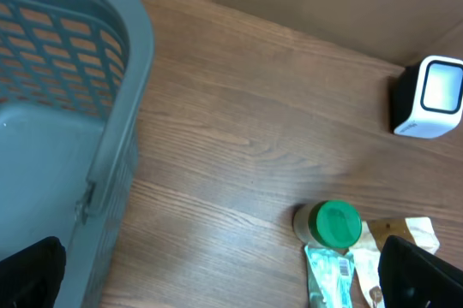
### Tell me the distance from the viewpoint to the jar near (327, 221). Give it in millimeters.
375 mm

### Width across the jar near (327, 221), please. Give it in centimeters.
6.0 cm

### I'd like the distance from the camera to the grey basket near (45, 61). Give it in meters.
0.302 m

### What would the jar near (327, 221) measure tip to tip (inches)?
3.8 in

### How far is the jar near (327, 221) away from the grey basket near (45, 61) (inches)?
15.6 in

